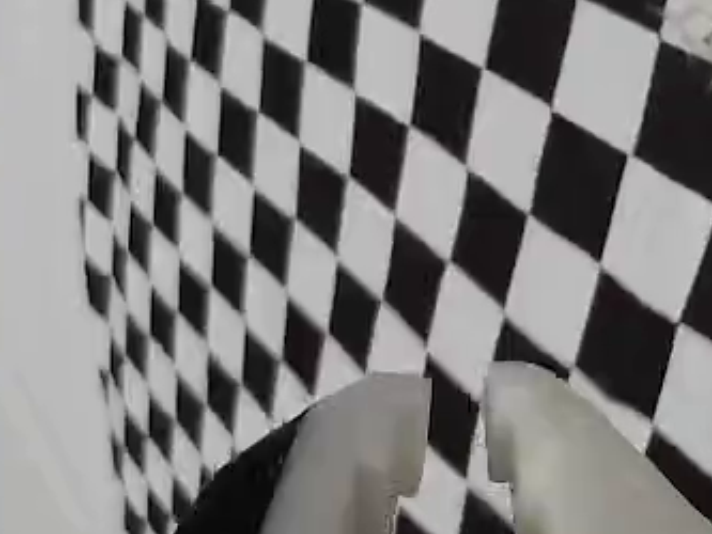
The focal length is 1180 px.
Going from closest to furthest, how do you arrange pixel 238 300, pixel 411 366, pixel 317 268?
pixel 411 366 < pixel 317 268 < pixel 238 300

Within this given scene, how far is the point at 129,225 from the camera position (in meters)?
0.381

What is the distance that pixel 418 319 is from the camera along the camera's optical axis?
243mm

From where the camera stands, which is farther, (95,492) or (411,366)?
(95,492)

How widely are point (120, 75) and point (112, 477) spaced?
164 millimetres

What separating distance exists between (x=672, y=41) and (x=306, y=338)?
0.141 metres

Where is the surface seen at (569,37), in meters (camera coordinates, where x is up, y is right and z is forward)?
(0.038, 0.035, 0.190)

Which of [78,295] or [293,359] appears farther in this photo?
[78,295]

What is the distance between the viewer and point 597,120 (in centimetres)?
18.8

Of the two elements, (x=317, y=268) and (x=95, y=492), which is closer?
(x=317, y=268)

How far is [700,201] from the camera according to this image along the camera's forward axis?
17.1 centimetres

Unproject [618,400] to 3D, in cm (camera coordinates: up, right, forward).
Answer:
(-2.3, 4.4, 19.3)

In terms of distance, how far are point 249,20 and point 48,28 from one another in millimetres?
171

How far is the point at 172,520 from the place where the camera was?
0.392 meters

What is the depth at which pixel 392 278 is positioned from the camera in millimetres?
248

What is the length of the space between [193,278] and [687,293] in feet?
0.632

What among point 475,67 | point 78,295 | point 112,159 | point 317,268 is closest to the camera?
point 475,67

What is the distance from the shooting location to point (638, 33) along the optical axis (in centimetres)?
17.6

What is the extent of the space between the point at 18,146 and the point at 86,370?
106 millimetres

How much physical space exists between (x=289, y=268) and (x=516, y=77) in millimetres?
102

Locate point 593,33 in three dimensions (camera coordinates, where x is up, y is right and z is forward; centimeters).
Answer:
(3.8, 3.8, 18.5)

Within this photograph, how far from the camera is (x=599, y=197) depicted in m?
0.190

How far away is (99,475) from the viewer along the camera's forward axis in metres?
0.459
